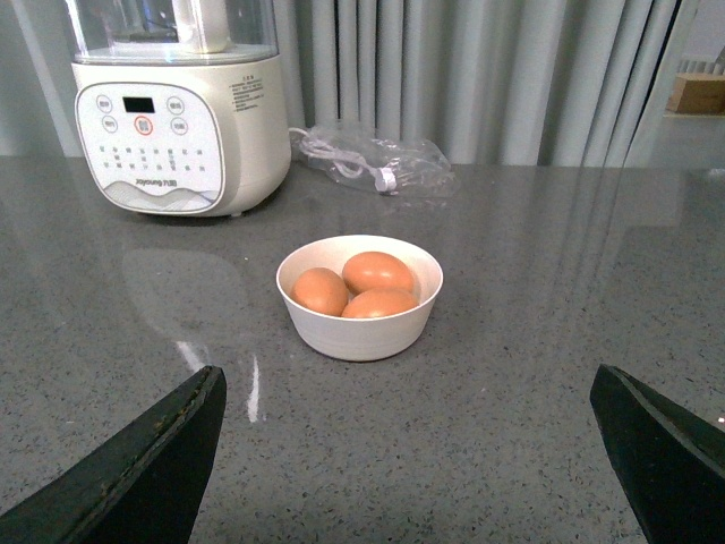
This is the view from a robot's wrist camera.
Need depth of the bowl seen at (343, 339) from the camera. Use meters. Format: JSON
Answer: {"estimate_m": 0.29}
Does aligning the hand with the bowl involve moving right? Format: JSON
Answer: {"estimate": false}
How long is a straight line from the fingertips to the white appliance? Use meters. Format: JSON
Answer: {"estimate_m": 0.41}
